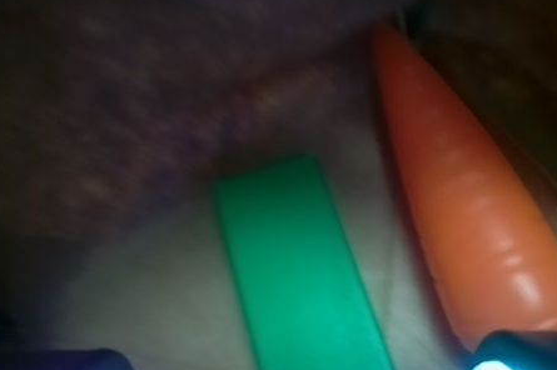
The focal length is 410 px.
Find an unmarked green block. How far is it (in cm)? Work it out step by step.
Pixel: (309, 316)
Endpoints: (241, 303), (356, 267)
Size in the image = √((356 − 241)² + (303 − 267)²) = 121 px
Physical size ≈ 2.9 cm
Depth = focal length × physical size / size in the image = 410 × 2.9 / 121 = 9.8 cm
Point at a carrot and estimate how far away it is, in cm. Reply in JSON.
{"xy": [503, 274], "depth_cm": 8.4}
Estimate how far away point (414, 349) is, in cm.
10.2
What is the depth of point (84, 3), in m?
0.084
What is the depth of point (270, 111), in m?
0.126
